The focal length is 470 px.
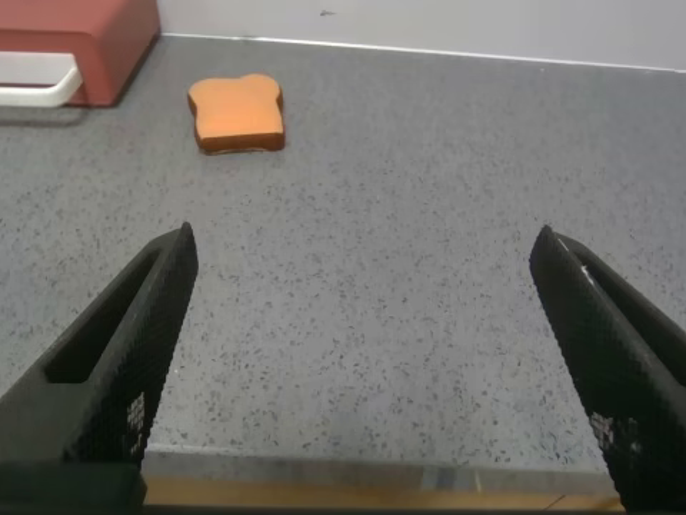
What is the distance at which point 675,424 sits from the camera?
72 millimetres

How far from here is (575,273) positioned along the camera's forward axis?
0.345 ft

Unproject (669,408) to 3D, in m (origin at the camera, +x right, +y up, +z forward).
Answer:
(0.052, -0.024, 0.074)

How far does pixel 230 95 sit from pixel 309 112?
3.35 inches

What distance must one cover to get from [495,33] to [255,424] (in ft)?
1.964

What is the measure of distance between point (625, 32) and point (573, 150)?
27.3 centimetres

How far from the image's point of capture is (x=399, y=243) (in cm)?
37.1

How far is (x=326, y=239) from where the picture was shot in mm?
368

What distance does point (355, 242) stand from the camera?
369 mm

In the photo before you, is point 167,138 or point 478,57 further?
point 478,57

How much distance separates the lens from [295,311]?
0.317 metres

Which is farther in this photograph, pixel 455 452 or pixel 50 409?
pixel 455 452

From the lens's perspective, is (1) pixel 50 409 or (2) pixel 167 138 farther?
(2) pixel 167 138

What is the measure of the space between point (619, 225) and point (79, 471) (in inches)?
17.53

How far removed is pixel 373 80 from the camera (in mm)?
569

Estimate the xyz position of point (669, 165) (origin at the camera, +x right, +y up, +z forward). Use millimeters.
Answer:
(334, 94, 482)

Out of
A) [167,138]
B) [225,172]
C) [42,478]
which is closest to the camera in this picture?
[42,478]

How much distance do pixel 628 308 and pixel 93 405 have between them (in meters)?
0.100

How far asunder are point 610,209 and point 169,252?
424 millimetres

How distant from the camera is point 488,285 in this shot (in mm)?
347

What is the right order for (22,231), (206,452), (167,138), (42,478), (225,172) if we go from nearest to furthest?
(42,478)
(206,452)
(22,231)
(225,172)
(167,138)

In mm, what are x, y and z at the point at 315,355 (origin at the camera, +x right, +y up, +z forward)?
(-18, -62, 294)

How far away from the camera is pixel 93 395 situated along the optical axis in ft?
0.235
